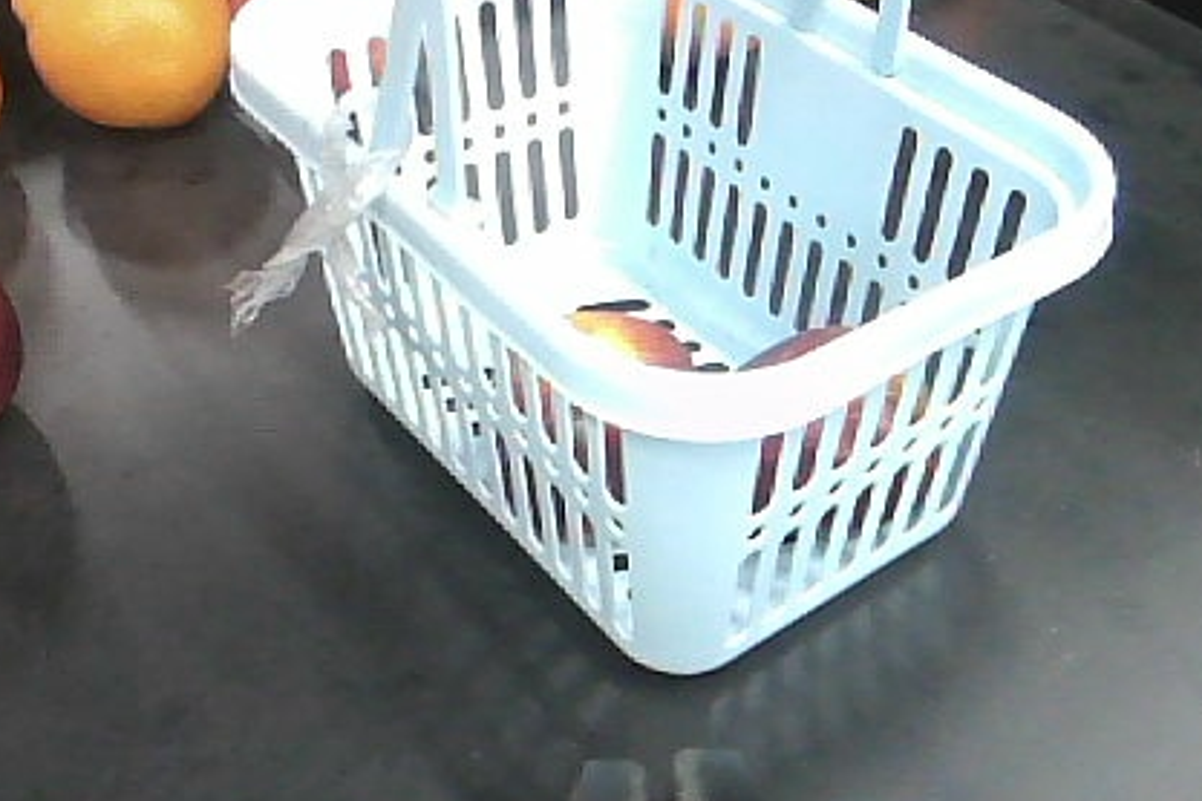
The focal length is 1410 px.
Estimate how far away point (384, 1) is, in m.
0.510
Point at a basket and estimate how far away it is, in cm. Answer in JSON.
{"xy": [644, 119], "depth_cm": 59.2}
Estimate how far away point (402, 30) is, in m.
0.375
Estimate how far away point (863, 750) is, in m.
0.460
